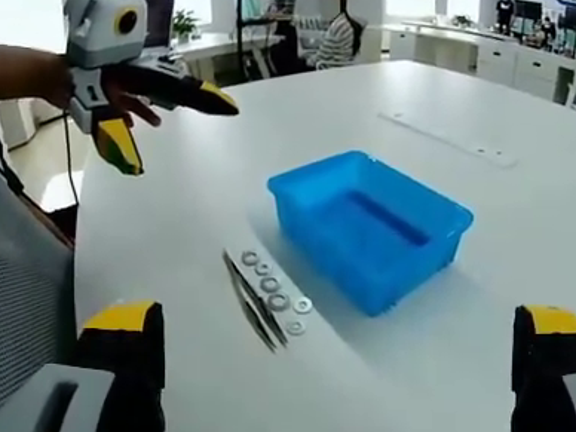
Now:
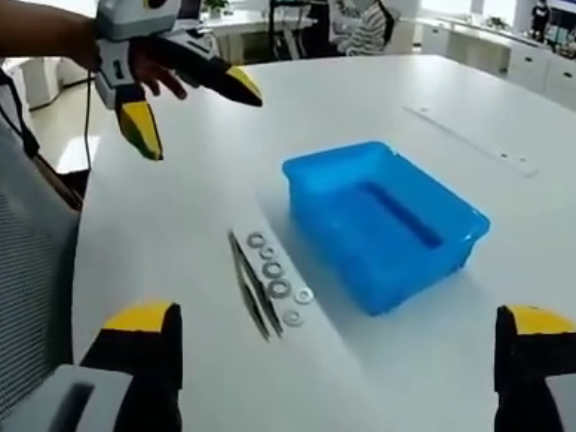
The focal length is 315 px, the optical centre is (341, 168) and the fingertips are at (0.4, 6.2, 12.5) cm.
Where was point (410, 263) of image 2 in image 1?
[401, 263]
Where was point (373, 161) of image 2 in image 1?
[354, 169]
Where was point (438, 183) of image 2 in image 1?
[420, 184]
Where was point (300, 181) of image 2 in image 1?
[287, 197]
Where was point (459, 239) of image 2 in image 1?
[445, 235]
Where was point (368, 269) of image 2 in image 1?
[363, 273]
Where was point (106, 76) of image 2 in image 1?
[80, 100]
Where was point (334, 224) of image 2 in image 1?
[325, 235]
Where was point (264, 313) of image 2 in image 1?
[268, 326]
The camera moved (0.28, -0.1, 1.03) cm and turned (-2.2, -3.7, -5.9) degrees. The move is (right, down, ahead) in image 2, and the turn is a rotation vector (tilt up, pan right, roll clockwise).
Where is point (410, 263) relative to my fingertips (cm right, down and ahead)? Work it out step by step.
Match in image 1: (401, 263)
Lens distortion: small
With the camera's turn undone = (401, 263) rotated by (2.2, 3.7, 5.9) degrees = (412, 258)
Disparity in y = 258 - 263 = -5 px, too small to triangulate
Depth by eye: about 20.0 cm
Right of the camera: about 4.6 cm
Down from the camera: about 6.3 cm
Offset = (right, down, depth) - fingertips = (4.6, 6.3, 20.0) - (0.4, 6.2, 12.5) = (4.2, 0.1, 7.5) cm
If I closed now, would that point be between the fingertips? no
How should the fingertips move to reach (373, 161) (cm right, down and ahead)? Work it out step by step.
Match in image 1: (354, 169)
Lens distortion: small
With the camera's turn undone = (354, 169) rotated by (2.2, 3.7, 5.9) degrees = (375, 159)
Disparity in x = 375 - 373 = 2 px, too small to triangulate
Depth by eye: about 35.8 cm
Right of the camera = (x - centre x) * depth / focal length = (373 - 341) * 35.8 / 315 = 3.6 cm
Down from the camera = (y - centre y) * depth / focal length = (161 - 168) * 35.8 / 315 = -0.8 cm
Offset = (right, down, depth) - fingertips = (3.6, -0.8, 35.8) - (0.4, 6.2, 12.5) = (3.2, -7.0, 23.3) cm
If I closed now, would that point be between the fingertips? no
